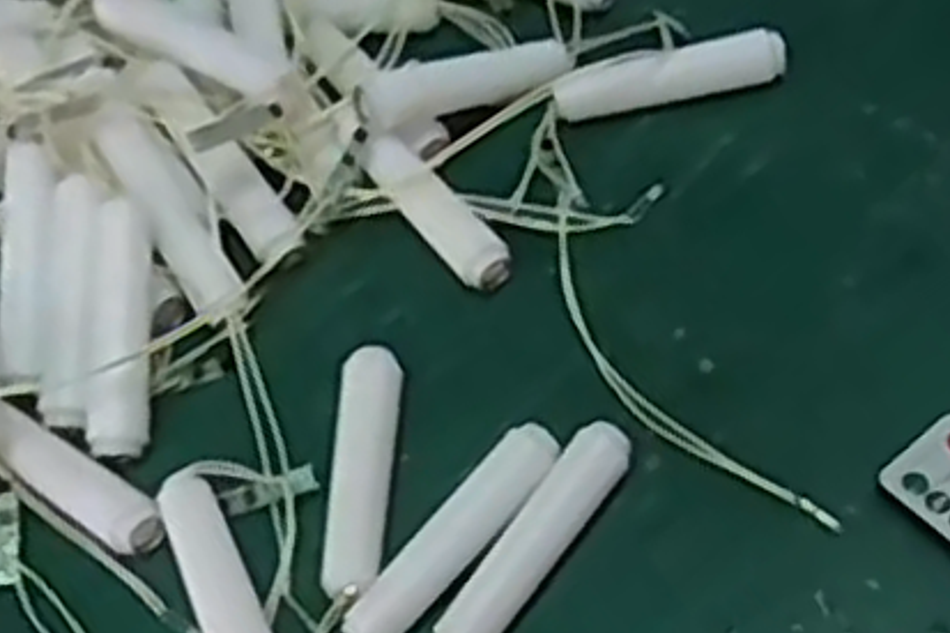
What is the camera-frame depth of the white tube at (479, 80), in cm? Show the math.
Edge pixels: (360, 108), (571, 56)
Actual size across the view ≈ 8.2 cm
Size in pixels = √((571 − 360)² + (108 − 56)²) = 217 px
Focal length ≈ 1400 px
Distance from the camera = focal length × actual size ÷ size in pixels = 1400 × 8.2 ÷ 217 = 52.9 cm
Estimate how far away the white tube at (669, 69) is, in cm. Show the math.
Edge pixels: (552, 99), (787, 53)
Actual size across the view ≈ 9.3 cm
Size in pixels = √((787 − 552)² + (99 − 53)²) = 239 px
Distance from the camera = focal length × actual size ÷ size in pixels = 1400 × 9.3 ÷ 239 = 54.5 cm
